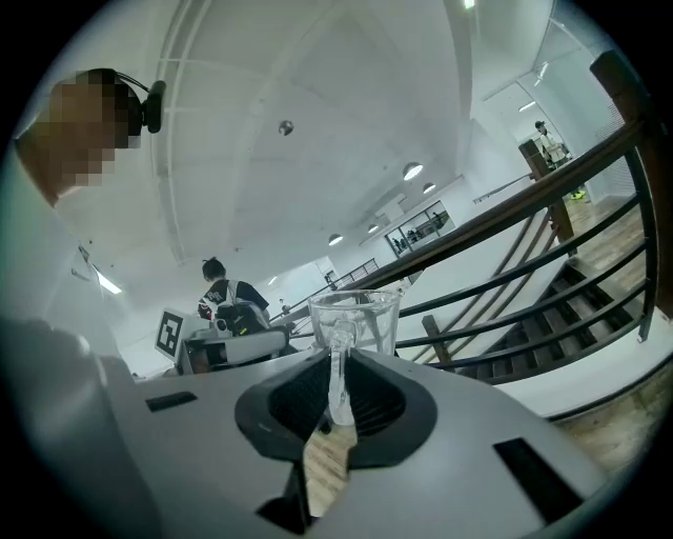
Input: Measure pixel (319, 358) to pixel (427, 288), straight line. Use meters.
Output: My estimate is 2.28 meters.
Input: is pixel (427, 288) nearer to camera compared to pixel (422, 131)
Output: Yes.
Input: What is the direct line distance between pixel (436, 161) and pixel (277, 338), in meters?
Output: Somewhere around 6.23 meters.
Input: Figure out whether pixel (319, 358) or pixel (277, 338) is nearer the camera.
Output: I'd say pixel (319, 358).
